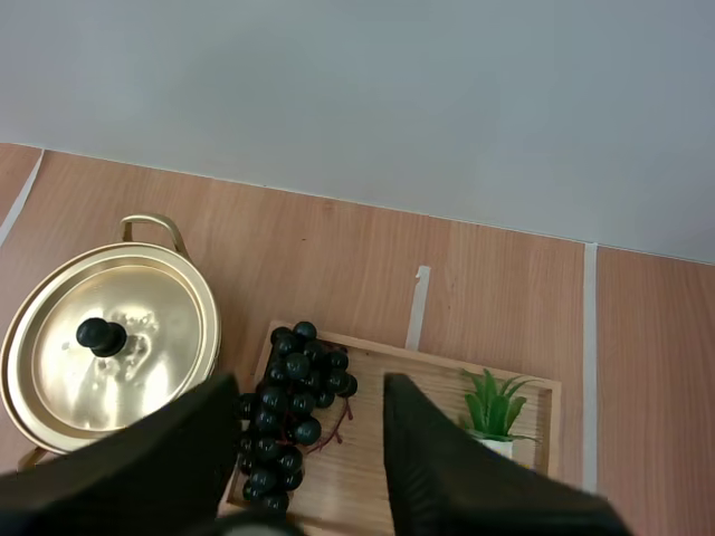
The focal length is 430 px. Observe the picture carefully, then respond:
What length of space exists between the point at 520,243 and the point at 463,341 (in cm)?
12.3

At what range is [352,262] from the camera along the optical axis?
1.466 feet

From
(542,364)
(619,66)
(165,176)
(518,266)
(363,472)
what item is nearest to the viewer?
(619,66)

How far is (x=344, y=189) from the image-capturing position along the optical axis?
1.489ft

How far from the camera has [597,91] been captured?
0.278m

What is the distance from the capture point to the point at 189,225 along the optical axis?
467mm

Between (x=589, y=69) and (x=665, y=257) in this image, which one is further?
(x=665, y=257)

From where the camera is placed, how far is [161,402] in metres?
0.330

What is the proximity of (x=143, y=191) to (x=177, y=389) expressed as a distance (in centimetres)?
25.6

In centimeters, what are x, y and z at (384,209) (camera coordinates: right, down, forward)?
(2.7, -6.8, 47.0)

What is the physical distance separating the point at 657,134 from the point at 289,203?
0.335 meters

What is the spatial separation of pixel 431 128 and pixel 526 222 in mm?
162

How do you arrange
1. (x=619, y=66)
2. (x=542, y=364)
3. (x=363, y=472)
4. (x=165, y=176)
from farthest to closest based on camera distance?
(x=165, y=176), (x=542, y=364), (x=363, y=472), (x=619, y=66)

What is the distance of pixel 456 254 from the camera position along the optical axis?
1.470 feet

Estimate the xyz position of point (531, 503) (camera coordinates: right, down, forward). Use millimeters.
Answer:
(22, 29, 55)

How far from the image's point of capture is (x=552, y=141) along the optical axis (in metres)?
0.329

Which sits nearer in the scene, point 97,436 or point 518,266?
point 97,436

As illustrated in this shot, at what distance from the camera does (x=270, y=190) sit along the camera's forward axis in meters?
0.482

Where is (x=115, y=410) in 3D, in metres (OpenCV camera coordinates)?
(-0.185, 0.105, 0.325)

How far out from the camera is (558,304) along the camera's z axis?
42.5 cm

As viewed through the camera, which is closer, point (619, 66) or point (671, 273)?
point (619, 66)

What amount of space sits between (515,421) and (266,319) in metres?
0.247

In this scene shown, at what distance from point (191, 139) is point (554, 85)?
1.078ft
